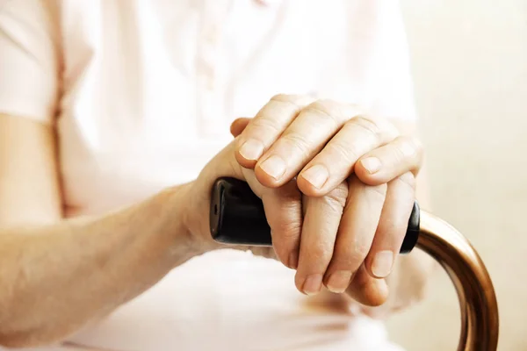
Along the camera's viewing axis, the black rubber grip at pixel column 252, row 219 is 498 mm out.
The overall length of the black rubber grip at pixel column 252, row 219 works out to 120 mm.
